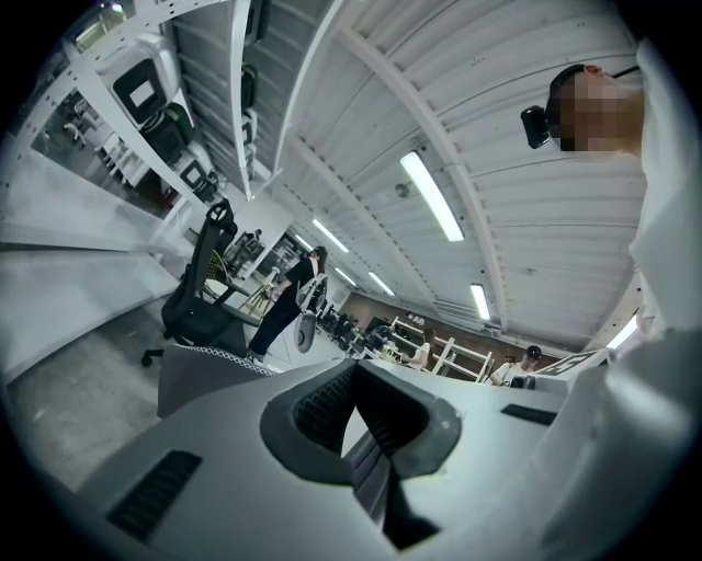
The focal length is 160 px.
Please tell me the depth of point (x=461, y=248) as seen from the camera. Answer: Roughly 240.7 cm
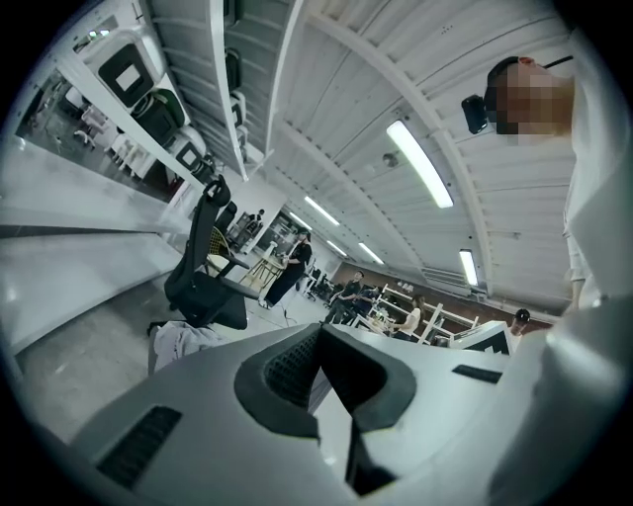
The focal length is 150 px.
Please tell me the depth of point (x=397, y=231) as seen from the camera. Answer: Roughly 335.0 cm
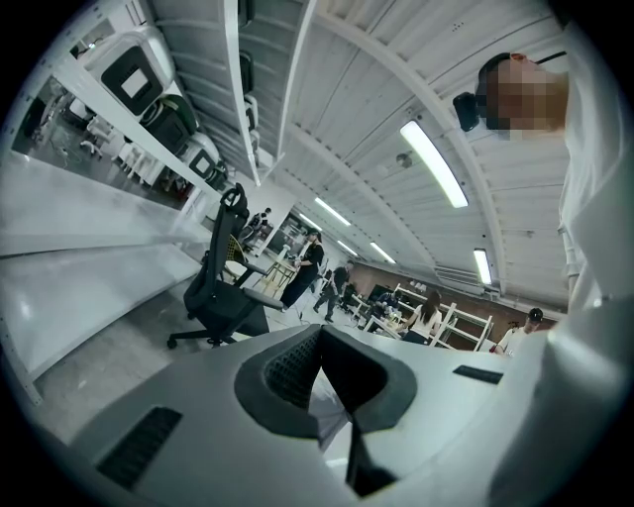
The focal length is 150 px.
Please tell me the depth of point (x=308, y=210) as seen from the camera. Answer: Roughly 448.2 cm
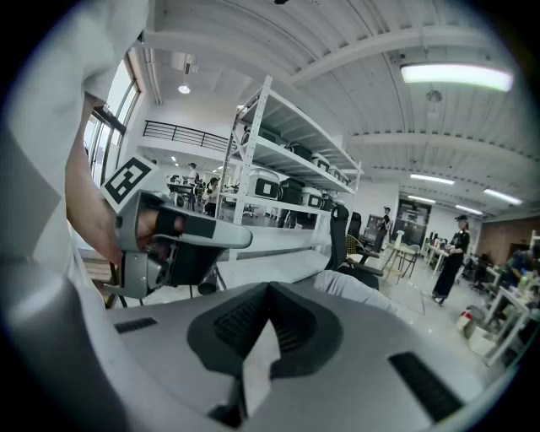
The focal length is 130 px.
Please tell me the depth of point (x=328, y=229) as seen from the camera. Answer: Roughly 242.5 cm
